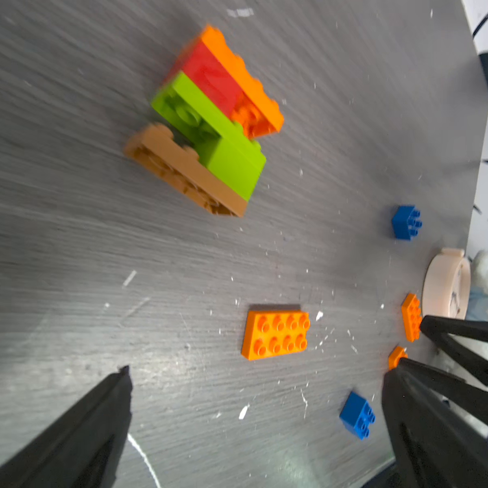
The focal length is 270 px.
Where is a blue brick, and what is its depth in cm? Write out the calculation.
Pixel: (358, 415)
Endpoints: (342, 408), (373, 423)
Apparent size = √((373 − 342)² + (423 − 408)²) = 34 px
Real size ≈ 4.0 cm
Distance from the camera = focal length × real size ÷ apparent size = 270 × 4.0 ÷ 34 = 31.8 cm
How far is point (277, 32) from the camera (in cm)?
20.5
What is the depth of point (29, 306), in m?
0.123
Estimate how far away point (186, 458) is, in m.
0.183
